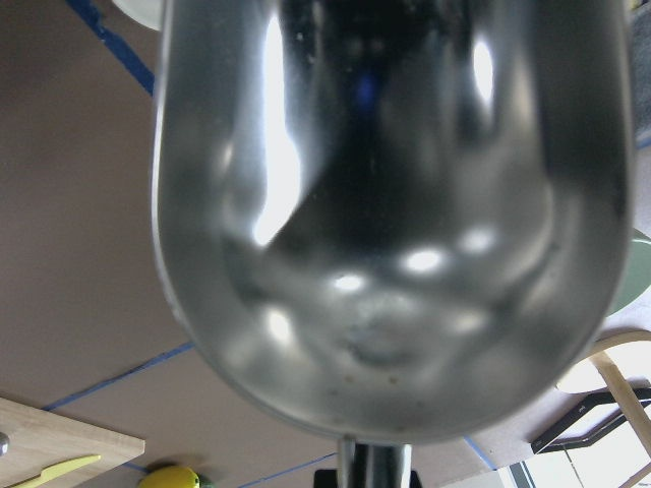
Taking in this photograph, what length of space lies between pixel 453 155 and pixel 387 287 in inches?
1.54

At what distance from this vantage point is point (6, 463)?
53.0 cm

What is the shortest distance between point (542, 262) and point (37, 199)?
0.30 metres

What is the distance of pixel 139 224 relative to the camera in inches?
13.15

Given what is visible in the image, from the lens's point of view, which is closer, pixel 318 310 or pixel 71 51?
pixel 318 310

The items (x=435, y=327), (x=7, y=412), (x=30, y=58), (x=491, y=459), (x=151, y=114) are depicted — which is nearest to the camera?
(x=435, y=327)

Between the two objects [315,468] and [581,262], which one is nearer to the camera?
[581,262]

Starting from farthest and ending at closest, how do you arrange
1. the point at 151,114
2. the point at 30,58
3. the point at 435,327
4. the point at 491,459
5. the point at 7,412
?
the point at 491,459
the point at 7,412
the point at 151,114
the point at 30,58
the point at 435,327

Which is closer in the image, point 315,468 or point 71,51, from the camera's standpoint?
point 71,51

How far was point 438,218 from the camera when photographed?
11.8cm

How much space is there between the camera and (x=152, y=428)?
57.0 centimetres

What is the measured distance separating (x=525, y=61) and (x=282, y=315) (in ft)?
0.31

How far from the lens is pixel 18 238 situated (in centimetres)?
32.4

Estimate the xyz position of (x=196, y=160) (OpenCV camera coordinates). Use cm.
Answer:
(-3.4, -2.2, 12.5)

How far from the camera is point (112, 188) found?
0.31 metres

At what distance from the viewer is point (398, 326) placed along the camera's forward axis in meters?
0.11

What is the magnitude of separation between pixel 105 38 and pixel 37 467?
1.752 ft

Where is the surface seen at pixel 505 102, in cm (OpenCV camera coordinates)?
(4.8, -3.8, 12.6)

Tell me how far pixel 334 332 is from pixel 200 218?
46mm

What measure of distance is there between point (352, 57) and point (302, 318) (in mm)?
66

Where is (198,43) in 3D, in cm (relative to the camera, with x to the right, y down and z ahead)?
(-3.5, -5.4, 12.7)

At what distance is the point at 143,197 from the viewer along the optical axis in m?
0.32

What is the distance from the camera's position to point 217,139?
123mm
